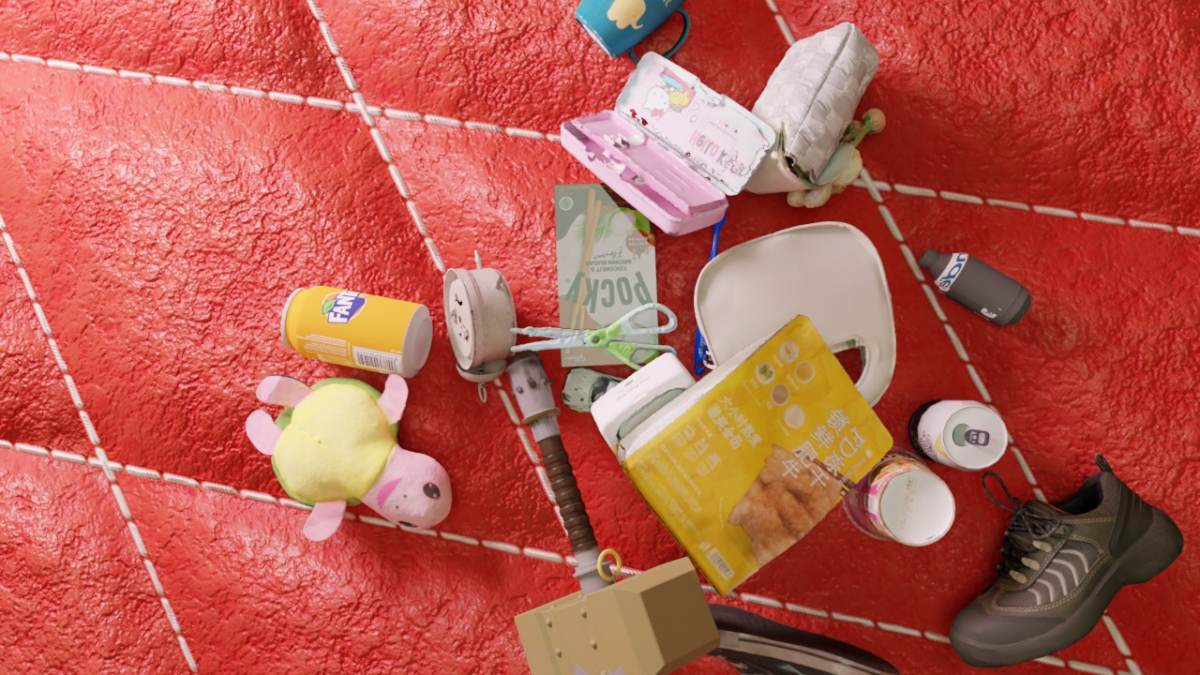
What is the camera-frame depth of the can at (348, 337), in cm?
91.2
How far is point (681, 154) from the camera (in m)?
0.824
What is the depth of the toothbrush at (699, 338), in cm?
90.7
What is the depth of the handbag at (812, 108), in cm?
85.6
